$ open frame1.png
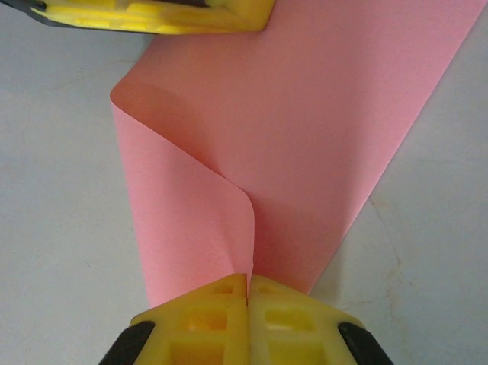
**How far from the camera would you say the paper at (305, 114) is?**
~92 mm

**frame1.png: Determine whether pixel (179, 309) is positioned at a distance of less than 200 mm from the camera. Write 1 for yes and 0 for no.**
1

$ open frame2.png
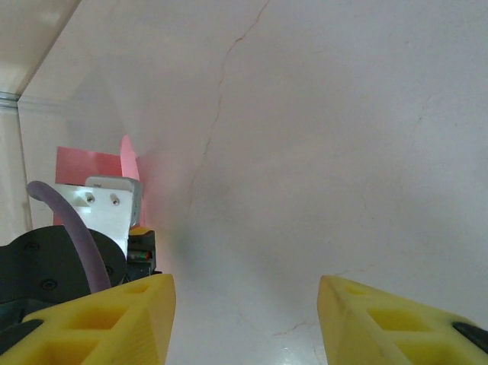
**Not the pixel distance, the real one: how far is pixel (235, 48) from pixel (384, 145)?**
~156 mm

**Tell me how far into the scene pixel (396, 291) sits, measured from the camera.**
~187 mm

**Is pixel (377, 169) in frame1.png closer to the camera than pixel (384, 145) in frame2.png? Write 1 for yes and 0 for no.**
1

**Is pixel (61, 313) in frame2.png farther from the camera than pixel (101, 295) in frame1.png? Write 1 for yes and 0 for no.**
0

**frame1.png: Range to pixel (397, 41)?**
~82 mm

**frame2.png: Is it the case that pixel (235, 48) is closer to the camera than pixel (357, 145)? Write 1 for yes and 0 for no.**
0

